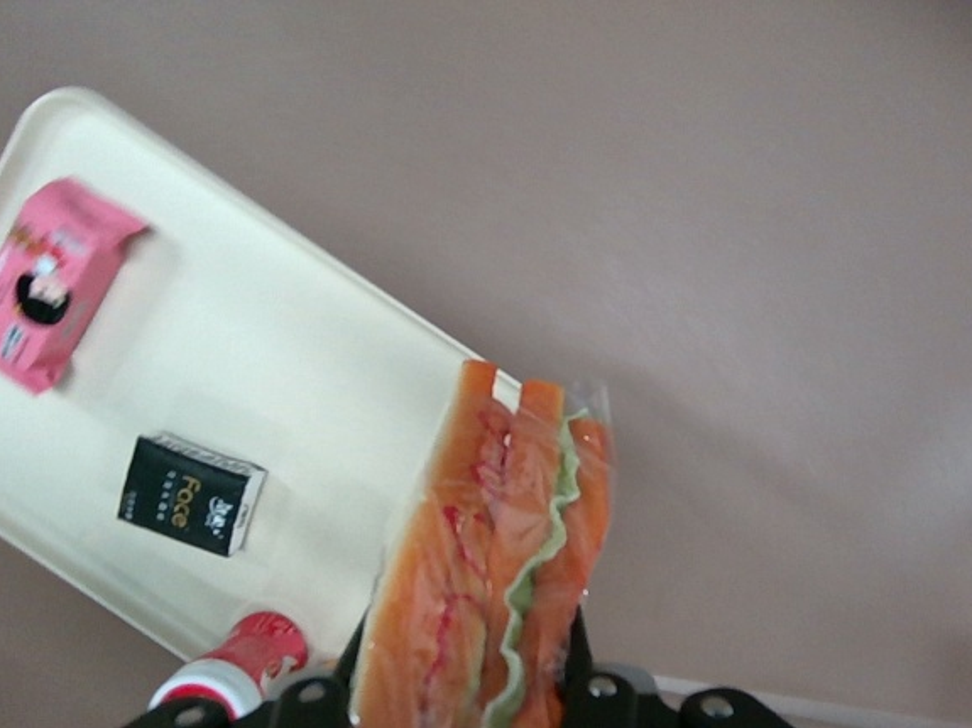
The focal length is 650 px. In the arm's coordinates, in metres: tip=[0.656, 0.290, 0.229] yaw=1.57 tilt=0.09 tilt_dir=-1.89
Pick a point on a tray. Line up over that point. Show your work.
Tray: at (235, 342)
Spot straight below the gripper: (478, 629)
Error right in the image ≈ -0.184 m
Error up in the image ≈ 0.072 m
Image right, in the arm's axes = (cos(yaw), sin(yaw)) = (cos(1.57), sin(1.57)) = (0.001, 1.000)
Image up, in the arm's axes = (-sin(yaw), cos(yaw)) = (-1.000, 0.001)
Move = error right × image right + error up × image up = -0.184 × (0.001, 1.000) + 0.072 × (-1.000, 0.001) = (-0.072, -0.184) m
New position = tip + move = (0.656, 0.290) + (-0.072, -0.184) = (0.584, 0.106) m
Distance to move = √((-0.072)² + (-0.184)²) = 0.198 m
Lined up before moving (within 0.02 m)? 0.198 ≥ 0.02, so no
